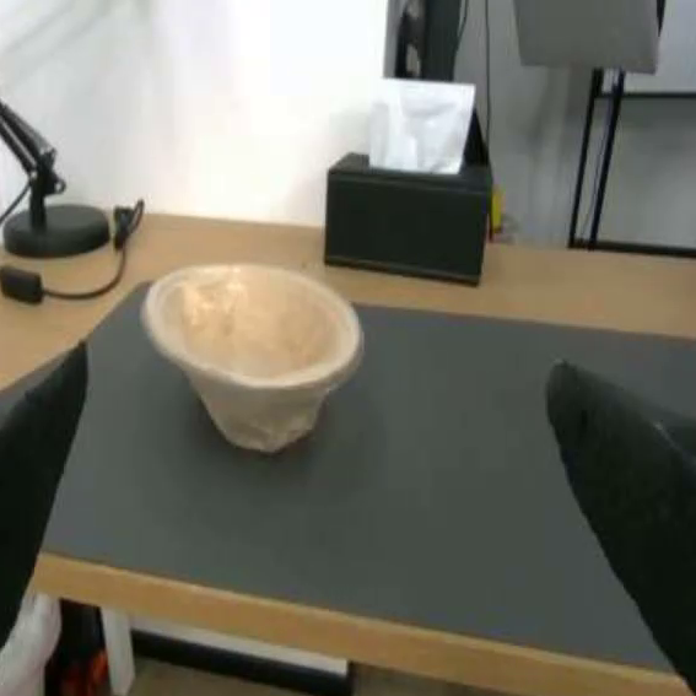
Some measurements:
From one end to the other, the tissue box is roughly twenty centimetres.
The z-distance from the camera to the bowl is fifty-two centimetres.
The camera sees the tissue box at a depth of seventy-three centimetres.
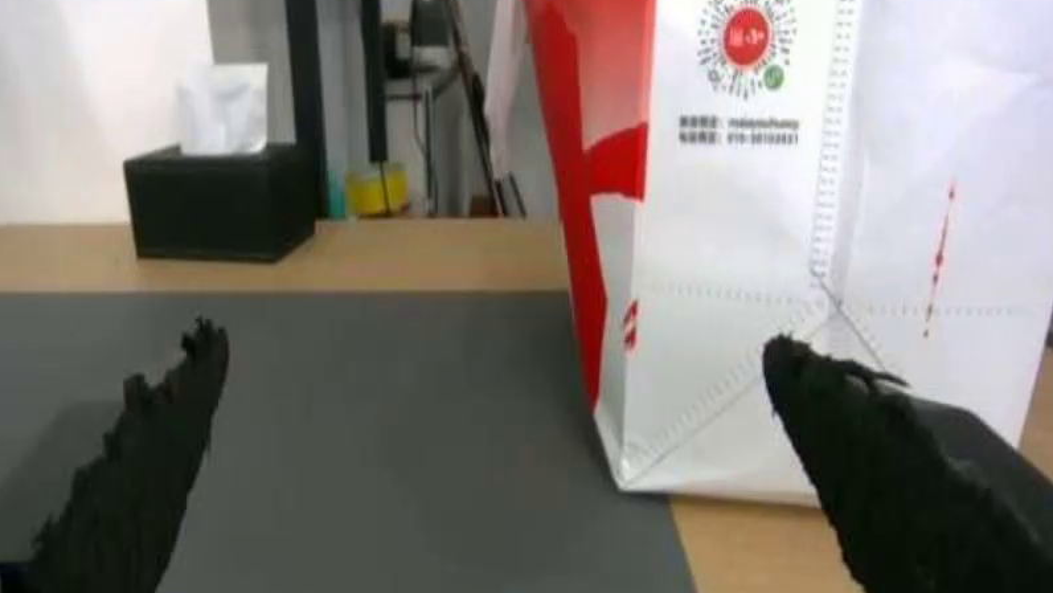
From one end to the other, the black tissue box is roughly twenty-three centimetres.
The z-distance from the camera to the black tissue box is seventy-eight centimetres.
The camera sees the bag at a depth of thirty-two centimetres.
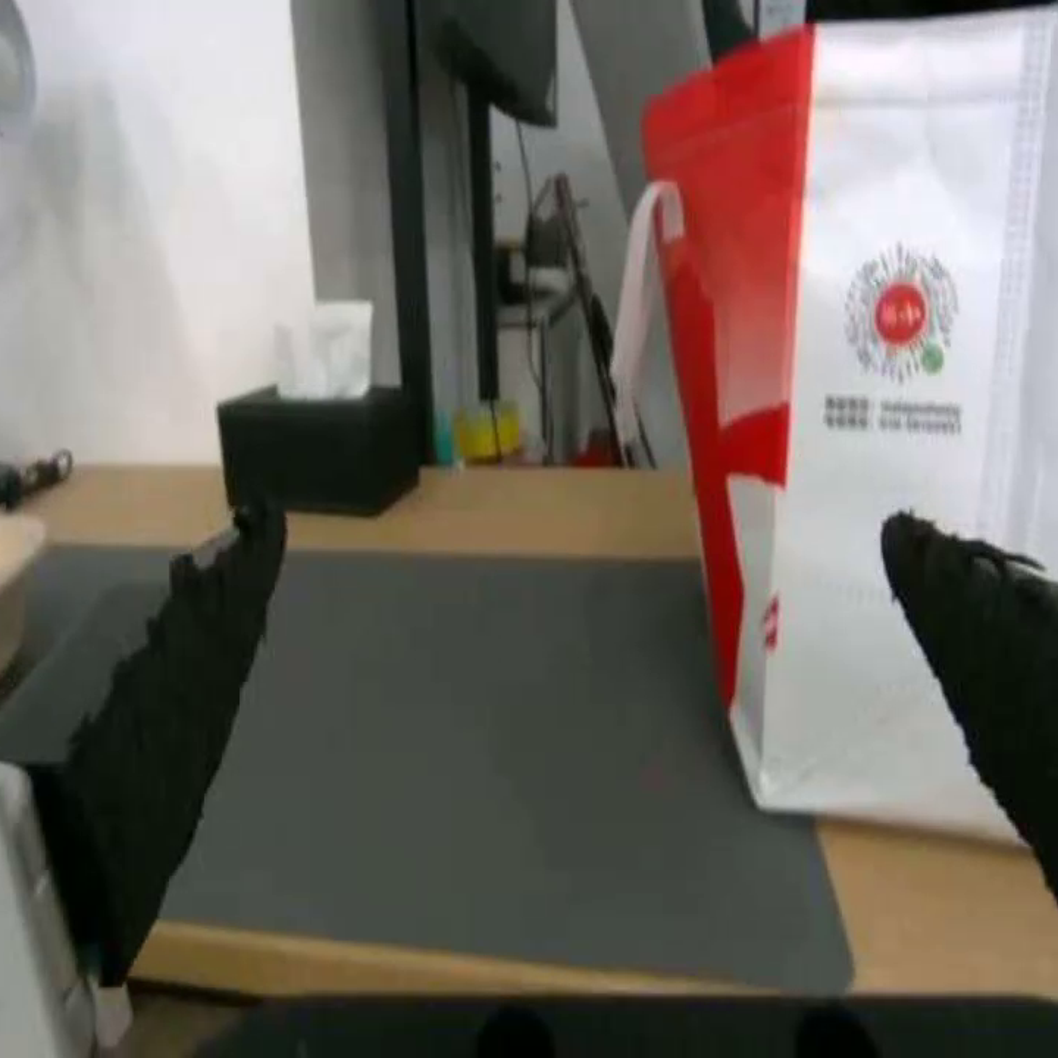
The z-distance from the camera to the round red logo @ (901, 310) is thirty-two centimetres.
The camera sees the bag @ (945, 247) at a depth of thirty-two centimetres.
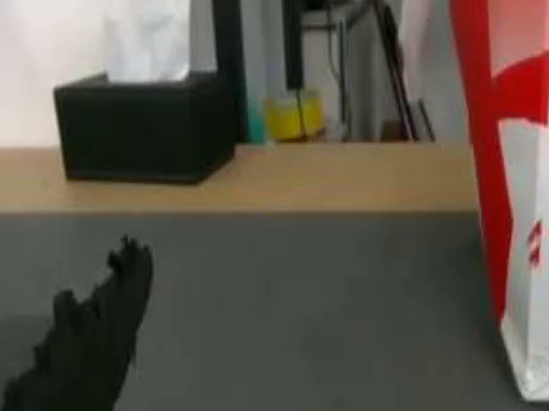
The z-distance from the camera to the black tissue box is seventy-eight centimetres.
